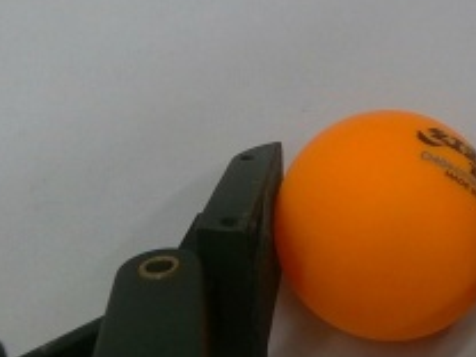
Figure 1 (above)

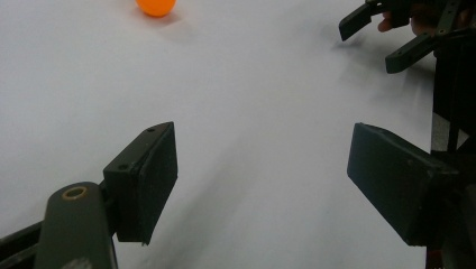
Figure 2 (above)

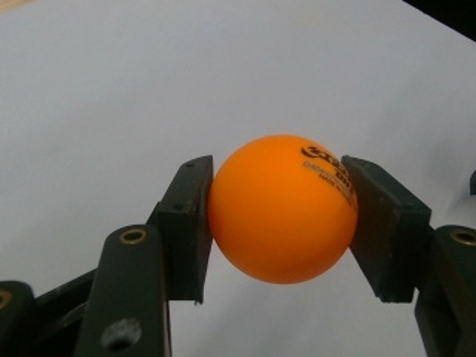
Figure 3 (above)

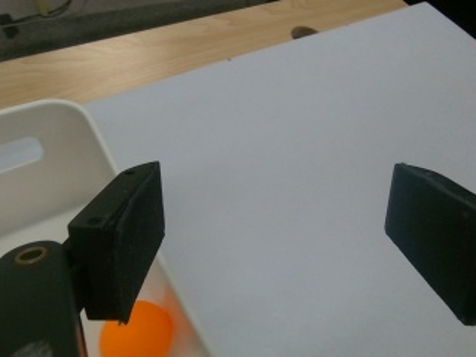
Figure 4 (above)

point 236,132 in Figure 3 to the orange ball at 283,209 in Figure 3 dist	16.9 cm
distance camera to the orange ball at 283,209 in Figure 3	7.6 cm
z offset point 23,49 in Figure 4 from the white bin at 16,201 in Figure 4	107.9 cm
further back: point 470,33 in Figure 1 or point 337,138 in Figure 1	point 470,33 in Figure 1
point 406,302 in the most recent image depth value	25.8 cm
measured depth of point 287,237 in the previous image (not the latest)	7.6 cm
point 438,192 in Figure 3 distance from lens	24.6 cm
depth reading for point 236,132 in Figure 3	23.9 cm
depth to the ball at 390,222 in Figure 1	6.2 cm
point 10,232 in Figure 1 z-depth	12.5 cm
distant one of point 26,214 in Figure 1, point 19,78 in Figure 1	point 19,78 in Figure 1
